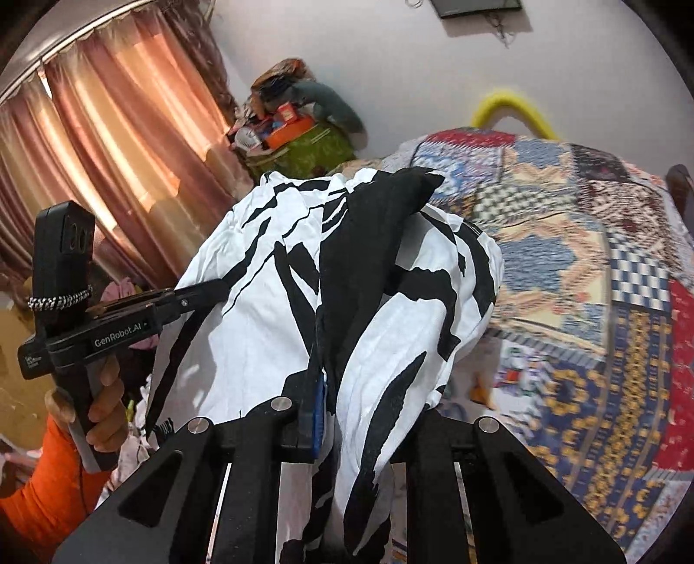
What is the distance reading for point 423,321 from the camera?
82 millimetres

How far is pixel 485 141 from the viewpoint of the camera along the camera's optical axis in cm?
50.2

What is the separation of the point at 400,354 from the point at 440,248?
44mm

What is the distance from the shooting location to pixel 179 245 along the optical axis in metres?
1.367

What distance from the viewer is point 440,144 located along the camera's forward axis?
1.816 ft

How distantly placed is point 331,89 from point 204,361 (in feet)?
5.101

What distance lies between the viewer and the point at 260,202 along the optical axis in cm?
21.4

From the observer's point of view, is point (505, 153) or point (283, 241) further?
point (505, 153)

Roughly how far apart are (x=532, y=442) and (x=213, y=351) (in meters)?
0.246

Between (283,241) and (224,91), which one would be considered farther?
(224,91)

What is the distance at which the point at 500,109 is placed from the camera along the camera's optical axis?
0.874m

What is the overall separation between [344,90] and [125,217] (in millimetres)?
1481

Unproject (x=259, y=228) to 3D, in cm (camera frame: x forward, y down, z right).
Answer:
(19.9, -4.7, -6.2)

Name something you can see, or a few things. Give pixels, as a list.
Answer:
- bedspread (586,260)

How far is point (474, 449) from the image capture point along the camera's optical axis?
5.6cm

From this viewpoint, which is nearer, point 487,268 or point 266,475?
point 266,475

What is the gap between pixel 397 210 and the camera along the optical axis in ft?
0.331

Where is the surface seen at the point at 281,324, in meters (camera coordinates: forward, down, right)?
(0.140, 0.019, -0.031)
